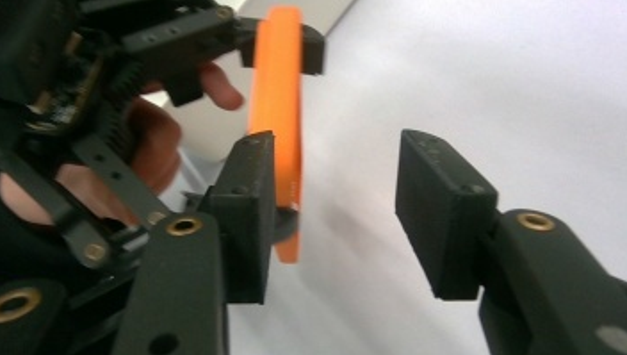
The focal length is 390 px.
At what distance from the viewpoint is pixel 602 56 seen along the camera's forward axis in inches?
9.63

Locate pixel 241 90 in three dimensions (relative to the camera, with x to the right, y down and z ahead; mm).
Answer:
(-64, -78, 342)

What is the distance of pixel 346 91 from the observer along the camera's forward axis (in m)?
0.340

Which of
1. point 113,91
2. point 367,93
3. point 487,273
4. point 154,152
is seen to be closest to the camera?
point 487,273

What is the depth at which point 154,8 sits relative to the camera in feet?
0.578

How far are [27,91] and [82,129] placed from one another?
0.070 ft

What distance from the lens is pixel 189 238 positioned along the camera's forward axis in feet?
0.234

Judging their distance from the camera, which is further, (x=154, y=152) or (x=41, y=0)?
(x=154, y=152)

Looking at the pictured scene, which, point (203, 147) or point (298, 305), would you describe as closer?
point (298, 305)

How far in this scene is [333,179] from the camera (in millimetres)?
311

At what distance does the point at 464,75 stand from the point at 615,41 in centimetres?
9.1

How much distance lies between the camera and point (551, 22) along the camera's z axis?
271 mm

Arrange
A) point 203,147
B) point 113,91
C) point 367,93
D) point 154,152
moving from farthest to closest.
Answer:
point 203,147
point 367,93
point 154,152
point 113,91

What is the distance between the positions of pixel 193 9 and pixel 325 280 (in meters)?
0.195

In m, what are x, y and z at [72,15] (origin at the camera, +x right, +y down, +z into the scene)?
(-0.098, -0.066, 0.154)

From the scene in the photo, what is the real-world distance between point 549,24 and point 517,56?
0.031m

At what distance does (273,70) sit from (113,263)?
3.60 inches

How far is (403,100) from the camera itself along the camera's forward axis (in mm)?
307

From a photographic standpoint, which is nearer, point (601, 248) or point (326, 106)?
point (601, 248)

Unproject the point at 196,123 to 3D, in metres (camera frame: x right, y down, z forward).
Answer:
(-0.101, -0.046, 0.333)

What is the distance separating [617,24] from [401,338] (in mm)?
243

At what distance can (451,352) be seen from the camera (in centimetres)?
22.4

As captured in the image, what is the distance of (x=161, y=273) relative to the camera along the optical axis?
6.2 cm
